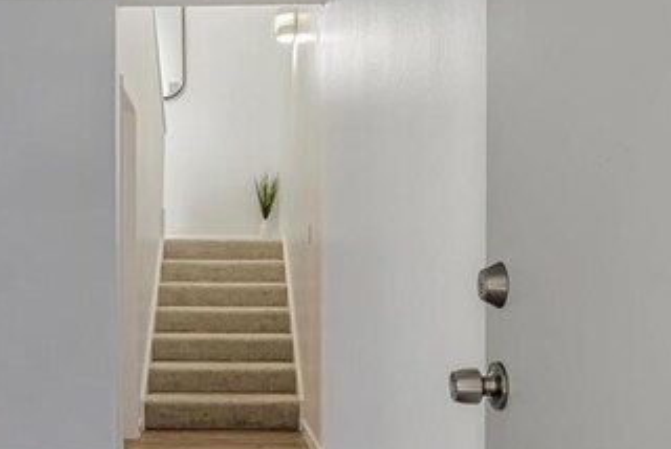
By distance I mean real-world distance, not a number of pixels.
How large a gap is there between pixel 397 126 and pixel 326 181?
5.56ft

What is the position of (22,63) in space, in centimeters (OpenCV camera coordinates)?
(-155, -80, 409)

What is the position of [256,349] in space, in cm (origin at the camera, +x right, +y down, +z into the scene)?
(-54, 85, 575)

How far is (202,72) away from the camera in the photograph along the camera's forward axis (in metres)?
7.91

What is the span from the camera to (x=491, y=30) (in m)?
1.18

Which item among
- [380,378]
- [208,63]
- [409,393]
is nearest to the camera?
[409,393]

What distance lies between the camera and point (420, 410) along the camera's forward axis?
222 cm

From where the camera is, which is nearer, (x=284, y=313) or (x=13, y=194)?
(x=13, y=194)

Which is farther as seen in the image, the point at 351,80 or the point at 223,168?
the point at 223,168

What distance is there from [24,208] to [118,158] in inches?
20.9

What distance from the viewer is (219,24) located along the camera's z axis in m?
7.88

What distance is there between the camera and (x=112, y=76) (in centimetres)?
413

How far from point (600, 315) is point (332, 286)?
124 inches

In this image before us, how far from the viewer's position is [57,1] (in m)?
4.12

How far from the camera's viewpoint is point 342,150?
3.68 metres

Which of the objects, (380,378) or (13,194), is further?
(13,194)

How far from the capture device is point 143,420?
5049mm

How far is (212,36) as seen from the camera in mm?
7886

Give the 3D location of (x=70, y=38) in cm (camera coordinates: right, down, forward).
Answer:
(-131, -92, 413)

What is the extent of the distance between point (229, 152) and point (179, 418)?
11.1ft

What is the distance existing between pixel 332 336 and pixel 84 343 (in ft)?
3.99

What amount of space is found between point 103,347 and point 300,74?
91.3 inches

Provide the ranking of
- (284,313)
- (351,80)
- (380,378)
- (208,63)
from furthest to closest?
1. (208,63)
2. (284,313)
3. (351,80)
4. (380,378)
